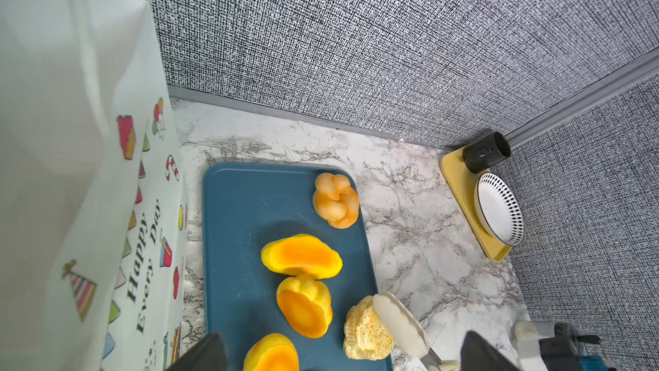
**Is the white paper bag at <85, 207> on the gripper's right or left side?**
left

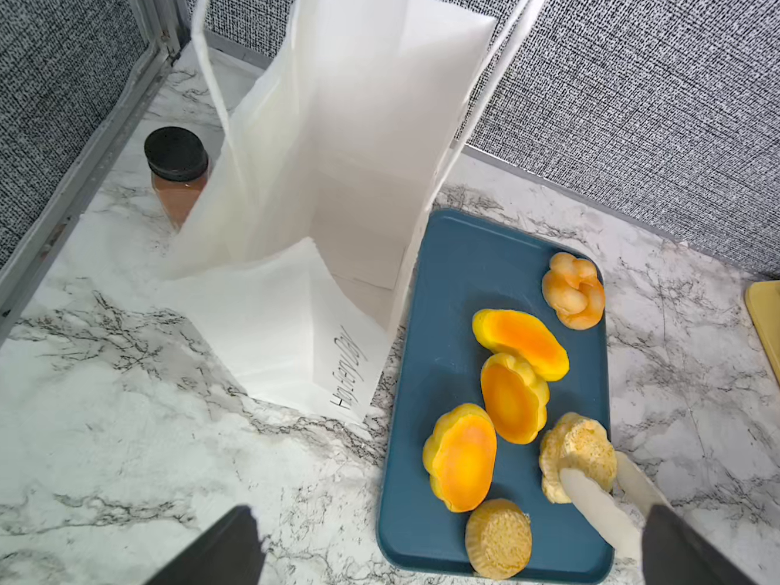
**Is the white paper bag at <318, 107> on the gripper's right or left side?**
left

